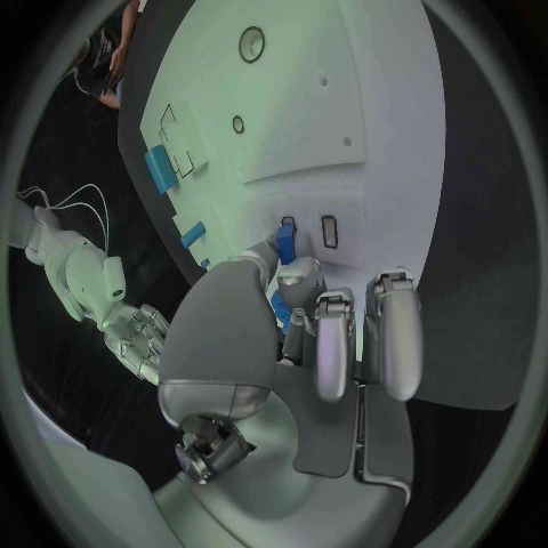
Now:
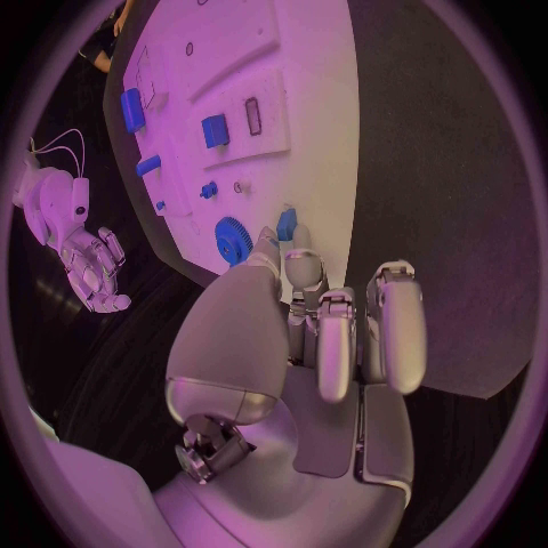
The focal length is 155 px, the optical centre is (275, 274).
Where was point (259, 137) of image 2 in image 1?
[334, 251]
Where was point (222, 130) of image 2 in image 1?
[293, 238]
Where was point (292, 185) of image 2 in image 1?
[359, 288]
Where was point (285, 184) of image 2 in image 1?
[353, 286]
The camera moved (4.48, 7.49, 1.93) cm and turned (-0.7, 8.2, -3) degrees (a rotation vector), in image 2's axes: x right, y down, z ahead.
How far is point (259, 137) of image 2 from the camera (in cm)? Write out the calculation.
In image 1: (334, 251)
Lens distortion: too large to triangulate
Estimated depth: about 10.7 cm
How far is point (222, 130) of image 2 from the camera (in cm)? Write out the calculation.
In image 1: (293, 238)
Lens distortion: too large to triangulate
Estimated depth: about 10.8 cm
